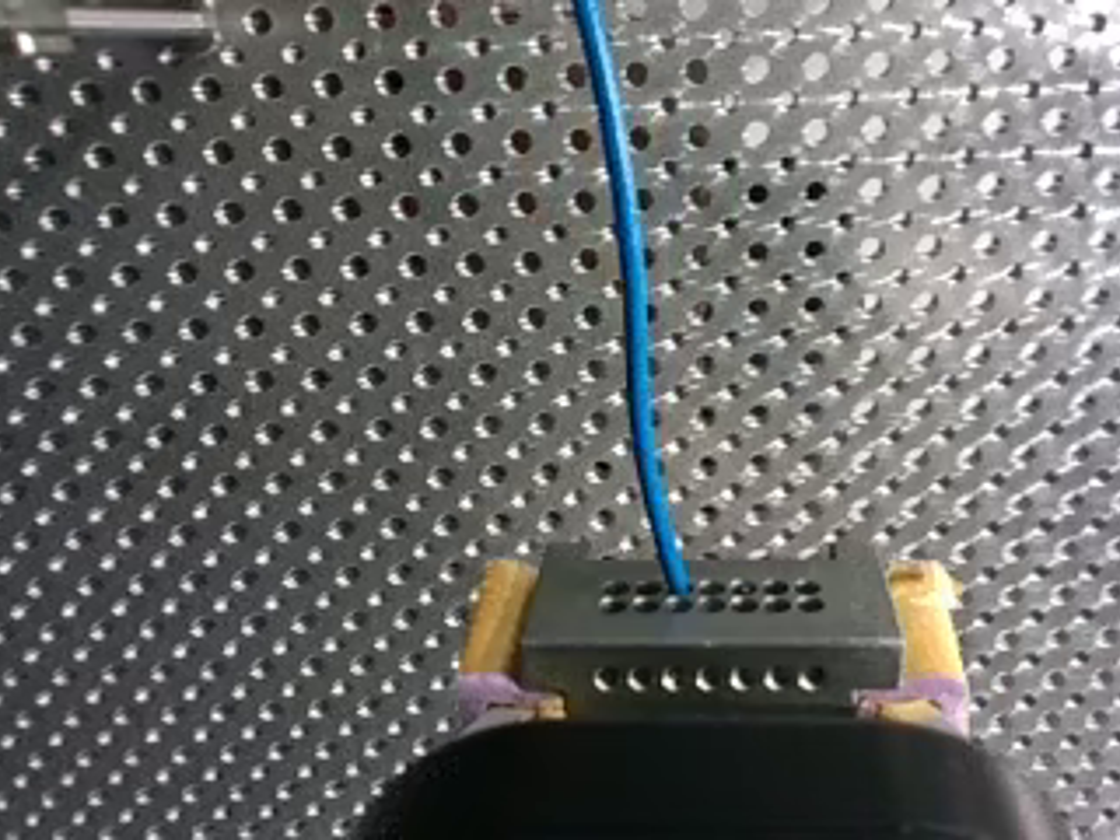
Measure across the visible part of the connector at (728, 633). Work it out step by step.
Real size ~ 4.1 cm
Endpoints: (516, 633), (897, 633)
Size in the image = 897 - 516 = 381 px
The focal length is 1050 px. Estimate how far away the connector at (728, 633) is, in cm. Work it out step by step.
Distance from the camera = focal length * real size / size in the image = 1050 * 4.1 / 381 = 11.3 cm
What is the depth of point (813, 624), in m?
0.11
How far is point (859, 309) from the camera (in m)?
0.38
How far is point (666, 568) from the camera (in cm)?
12.0
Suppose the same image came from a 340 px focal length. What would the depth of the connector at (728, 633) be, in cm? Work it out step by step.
Distance from the camera = focal length * real size / size in the image = 340 * 4.1 / 381 = 3.7 cm
